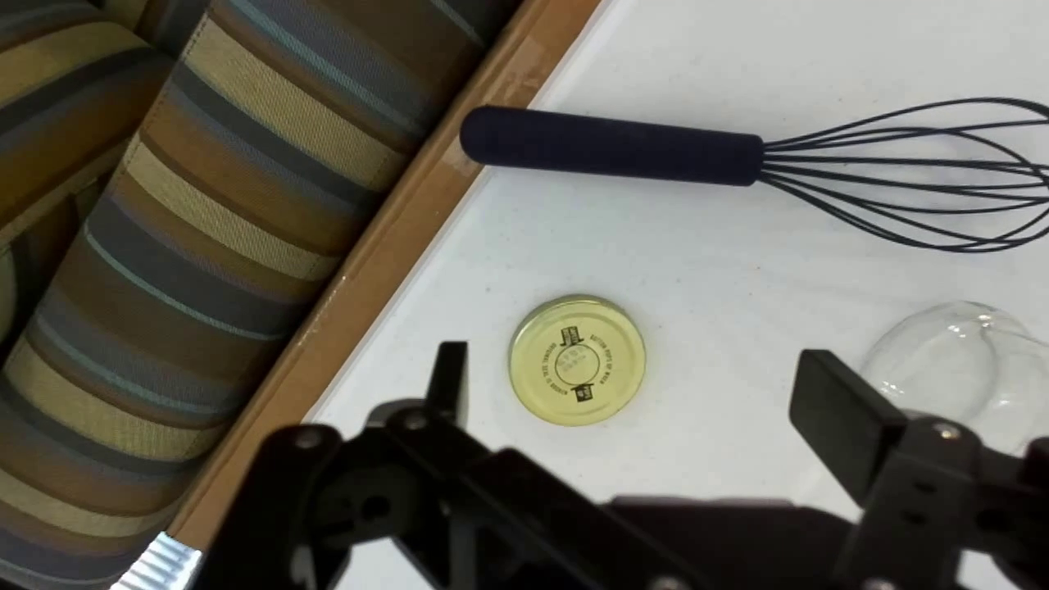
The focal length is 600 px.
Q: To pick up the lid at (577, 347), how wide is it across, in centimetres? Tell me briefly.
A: Roughly 6.5 centimeters.
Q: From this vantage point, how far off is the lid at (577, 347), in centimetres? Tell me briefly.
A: 28.1 centimeters.
